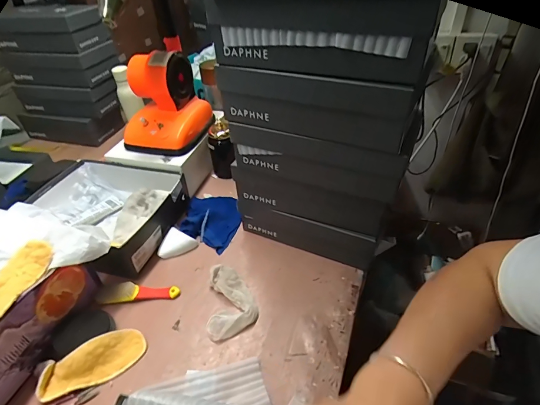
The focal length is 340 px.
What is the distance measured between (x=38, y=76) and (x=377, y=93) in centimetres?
104.8

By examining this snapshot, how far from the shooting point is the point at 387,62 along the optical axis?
1.386 ft

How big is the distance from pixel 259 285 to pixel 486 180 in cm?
78.3

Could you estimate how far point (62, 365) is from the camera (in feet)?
1.767

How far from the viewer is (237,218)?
78.3cm

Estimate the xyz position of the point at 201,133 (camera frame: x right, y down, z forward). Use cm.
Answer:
(-18.7, -18.6, 91.5)

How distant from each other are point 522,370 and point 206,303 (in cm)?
105.3

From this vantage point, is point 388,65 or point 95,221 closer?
point 388,65

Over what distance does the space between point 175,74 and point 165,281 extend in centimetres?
49.5

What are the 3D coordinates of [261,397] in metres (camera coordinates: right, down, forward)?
(-0.012, 0.293, 0.508)

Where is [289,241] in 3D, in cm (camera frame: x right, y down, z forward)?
(4.3, 8.5, 74.1)

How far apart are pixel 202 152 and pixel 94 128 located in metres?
0.412

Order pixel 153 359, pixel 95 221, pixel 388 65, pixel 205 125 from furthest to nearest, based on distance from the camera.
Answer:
pixel 205 125 → pixel 95 221 → pixel 153 359 → pixel 388 65

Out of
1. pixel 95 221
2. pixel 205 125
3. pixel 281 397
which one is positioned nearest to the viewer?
pixel 281 397

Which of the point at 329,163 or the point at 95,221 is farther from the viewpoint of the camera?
the point at 95,221

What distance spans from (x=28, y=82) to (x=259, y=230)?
2.885 feet

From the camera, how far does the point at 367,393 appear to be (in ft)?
0.918

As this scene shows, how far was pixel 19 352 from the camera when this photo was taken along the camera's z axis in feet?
1.742

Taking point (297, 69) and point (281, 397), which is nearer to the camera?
point (297, 69)

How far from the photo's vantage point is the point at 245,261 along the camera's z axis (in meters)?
0.752

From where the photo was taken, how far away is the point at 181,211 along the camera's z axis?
2.720 feet

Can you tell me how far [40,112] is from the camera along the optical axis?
1.107 meters

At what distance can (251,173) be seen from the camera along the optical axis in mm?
647
